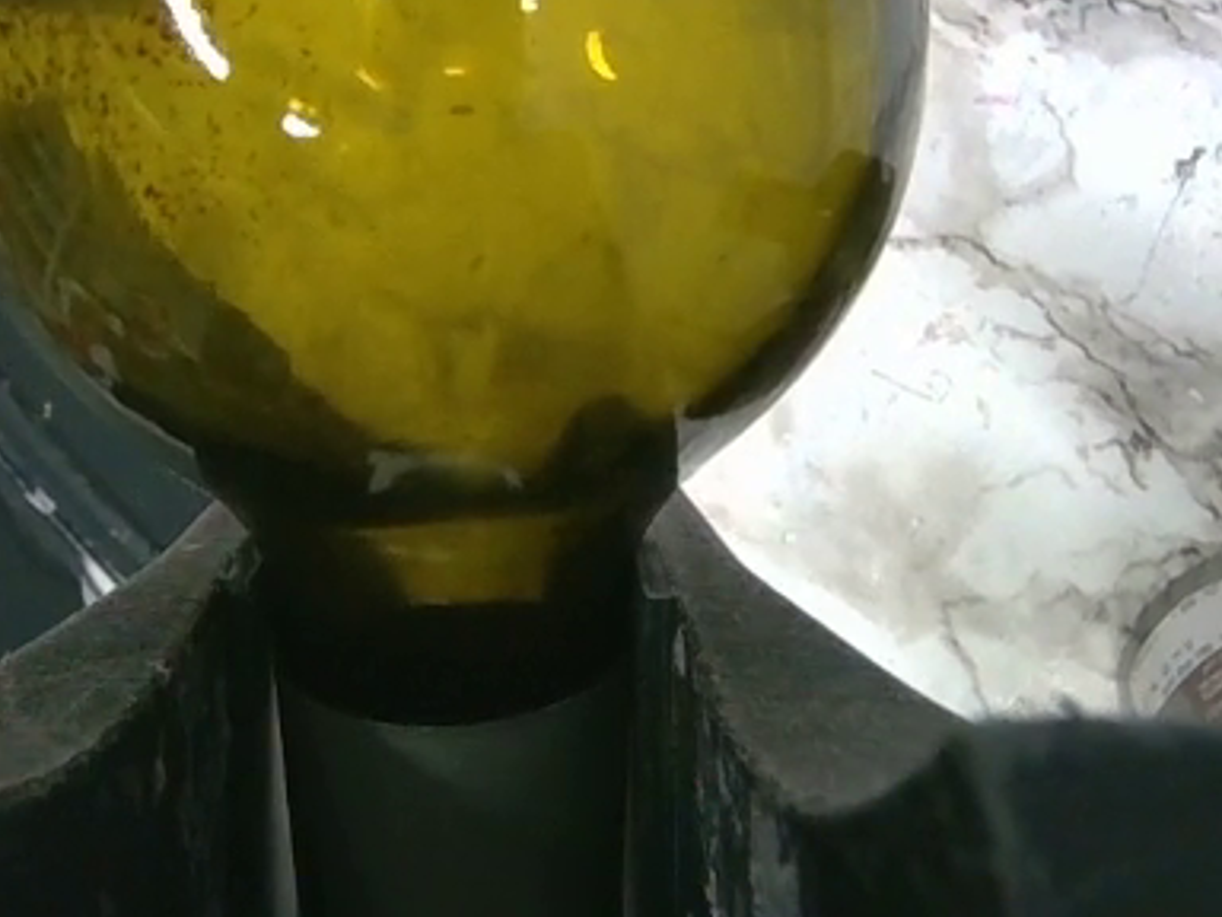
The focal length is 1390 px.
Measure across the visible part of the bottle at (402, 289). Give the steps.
Real span ≈ 6.1 cm
Edge pixels: (4, 289), (851, 289)
Apparent span = 851 - 4 = 847 px
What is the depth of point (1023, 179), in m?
0.36
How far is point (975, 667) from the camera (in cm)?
37.0
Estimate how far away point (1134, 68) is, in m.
0.35
